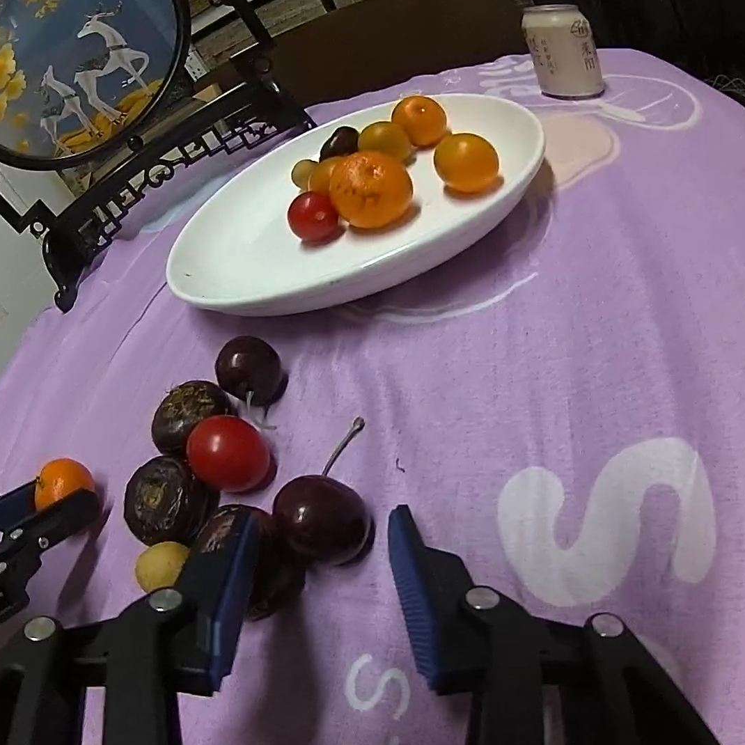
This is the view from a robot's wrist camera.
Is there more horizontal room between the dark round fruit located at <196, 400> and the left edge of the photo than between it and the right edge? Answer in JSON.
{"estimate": "no"}

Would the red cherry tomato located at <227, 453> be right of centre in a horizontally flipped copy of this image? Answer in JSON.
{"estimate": "yes"}

